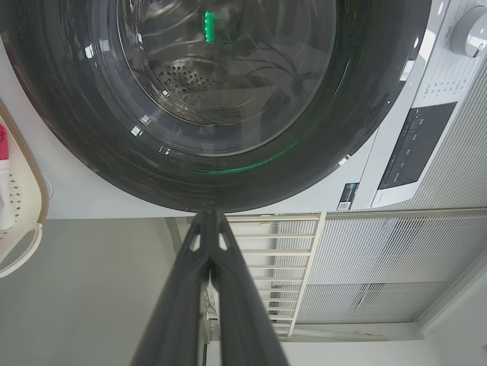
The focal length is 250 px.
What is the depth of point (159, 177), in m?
0.39
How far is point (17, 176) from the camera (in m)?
0.42
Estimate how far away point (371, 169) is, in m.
0.41
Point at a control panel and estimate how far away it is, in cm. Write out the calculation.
Position in the image: (417, 144)
Edge pixels: (393, 186), (434, 105)
Size in pixels = √((434 - 393)² + (186 - 105)²) = 91 px
Real size ≈ 15.2 cm
Depth = focal length · real size / size in pixels = 250 · 15.2 / 91 = 41.8 cm
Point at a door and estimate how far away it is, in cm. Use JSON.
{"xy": [87, 152], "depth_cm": 36.4}
